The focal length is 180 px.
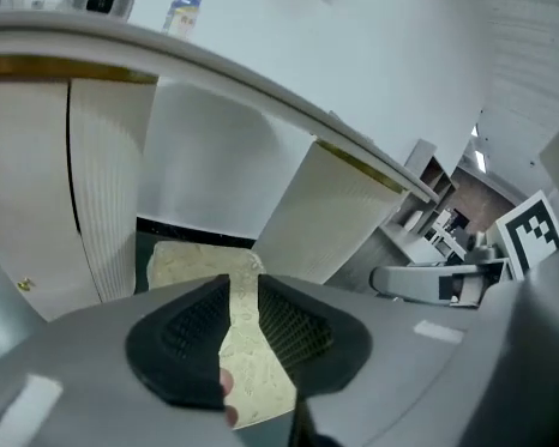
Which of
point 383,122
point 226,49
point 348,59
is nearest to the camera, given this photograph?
point 226,49

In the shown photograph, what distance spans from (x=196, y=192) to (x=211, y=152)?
0.620 feet

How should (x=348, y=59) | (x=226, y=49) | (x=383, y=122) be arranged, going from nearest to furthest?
1. (x=226, y=49)
2. (x=348, y=59)
3. (x=383, y=122)

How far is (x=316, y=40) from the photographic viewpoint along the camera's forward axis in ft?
1.566

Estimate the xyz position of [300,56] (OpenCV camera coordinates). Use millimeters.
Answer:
(109, -607, 508)

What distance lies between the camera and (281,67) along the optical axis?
1.693 feet

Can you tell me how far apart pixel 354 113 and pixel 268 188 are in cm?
54.2

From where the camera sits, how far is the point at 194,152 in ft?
1.911

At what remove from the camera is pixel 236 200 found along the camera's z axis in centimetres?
78.0

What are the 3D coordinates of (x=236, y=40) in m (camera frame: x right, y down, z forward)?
(-0.115, -0.609, 0.405)

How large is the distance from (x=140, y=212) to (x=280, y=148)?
2.204ft

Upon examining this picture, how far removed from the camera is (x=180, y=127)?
1.654ft

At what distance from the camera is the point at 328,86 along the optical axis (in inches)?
24.37

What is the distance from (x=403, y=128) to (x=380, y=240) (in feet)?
2.348

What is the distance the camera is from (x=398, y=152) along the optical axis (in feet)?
3.298

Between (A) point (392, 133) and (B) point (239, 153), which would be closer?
(B) point (239, 153)

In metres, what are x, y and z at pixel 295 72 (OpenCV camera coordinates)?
(0.086, -0.559, 0.543)

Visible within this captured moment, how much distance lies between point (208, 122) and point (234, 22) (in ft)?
1.227

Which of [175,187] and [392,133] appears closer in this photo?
[175,187]

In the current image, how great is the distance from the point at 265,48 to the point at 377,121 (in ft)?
2.158

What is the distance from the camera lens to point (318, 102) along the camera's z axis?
0.651 meters

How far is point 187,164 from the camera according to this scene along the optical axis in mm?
602

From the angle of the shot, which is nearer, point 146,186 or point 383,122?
point 146,186
